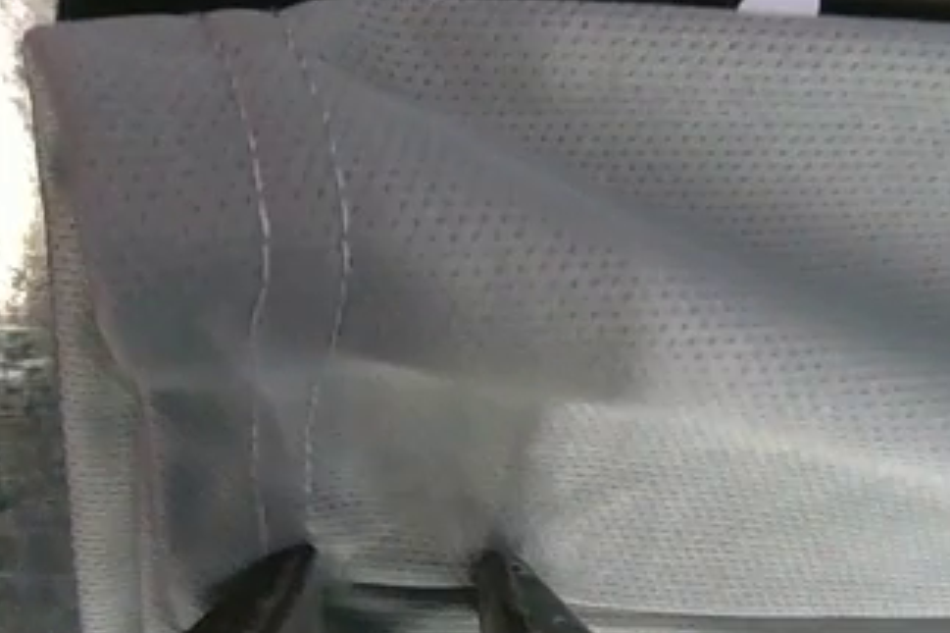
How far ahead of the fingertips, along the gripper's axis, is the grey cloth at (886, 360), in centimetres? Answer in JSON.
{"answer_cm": 0.5}
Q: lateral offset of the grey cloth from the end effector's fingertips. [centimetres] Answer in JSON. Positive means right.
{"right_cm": 5.5}
